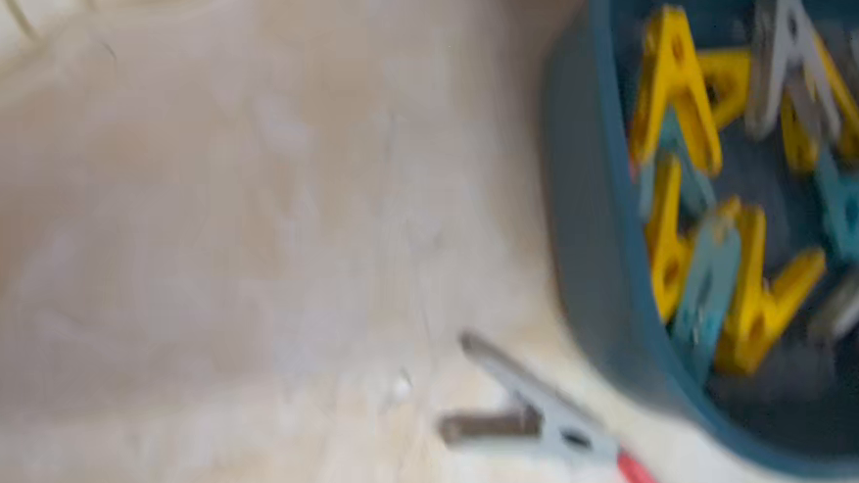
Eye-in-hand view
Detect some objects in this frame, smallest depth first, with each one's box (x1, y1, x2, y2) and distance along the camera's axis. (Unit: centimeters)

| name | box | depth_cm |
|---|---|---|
| gray clothespin | [438, 332, 620, 464] | 21.2 |
| light blue clothespin | [670, 205, 741, 378] | 22.2 |
| yellow clothespin | [644, 153, 693, 324] | 23.1 |
| yellow clothespin | [715, 206, 827, 376] | 23.1 |
| yellow clothespin | [629, 7, 723, 175] | 23.3 |
| light blue clothespin | [639, 113, 717, 222] | 23.9 |
| yellow clothespin | [697, 48, 751, 131] | 25.2 |

